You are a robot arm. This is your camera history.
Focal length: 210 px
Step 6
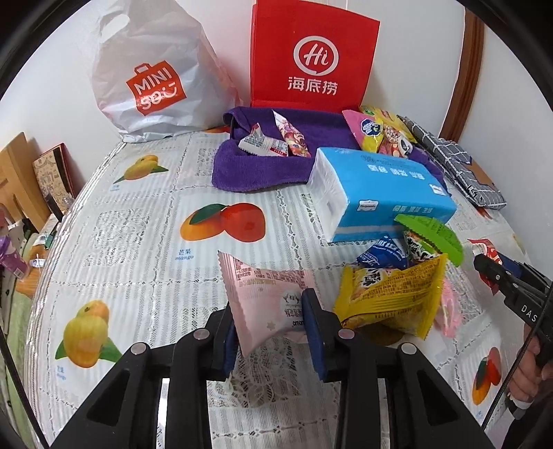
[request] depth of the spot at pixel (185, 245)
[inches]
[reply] 7.0
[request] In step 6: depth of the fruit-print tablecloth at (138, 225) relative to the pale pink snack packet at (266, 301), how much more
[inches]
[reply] 3.7
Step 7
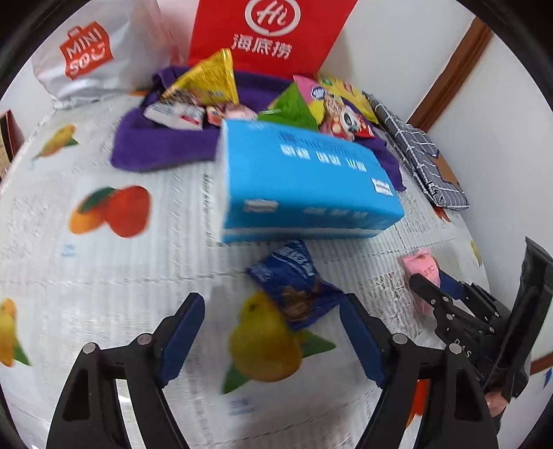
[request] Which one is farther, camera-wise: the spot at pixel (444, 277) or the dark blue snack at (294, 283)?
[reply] spot at pixel (444, 277)
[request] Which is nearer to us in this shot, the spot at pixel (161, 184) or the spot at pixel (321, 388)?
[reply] spot at pixel (321, 388)
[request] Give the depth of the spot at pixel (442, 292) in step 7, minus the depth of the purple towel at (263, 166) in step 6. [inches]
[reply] -2.7
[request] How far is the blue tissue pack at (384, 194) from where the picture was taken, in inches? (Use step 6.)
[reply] 6.2
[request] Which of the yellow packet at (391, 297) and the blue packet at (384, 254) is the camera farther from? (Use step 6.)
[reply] blue packet
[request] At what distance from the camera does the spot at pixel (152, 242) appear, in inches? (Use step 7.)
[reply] 5.5
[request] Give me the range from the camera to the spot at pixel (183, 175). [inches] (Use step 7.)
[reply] 6.9
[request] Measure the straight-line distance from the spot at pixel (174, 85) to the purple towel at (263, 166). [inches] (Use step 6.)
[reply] 9.0
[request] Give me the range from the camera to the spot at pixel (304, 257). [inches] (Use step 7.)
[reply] 6.0
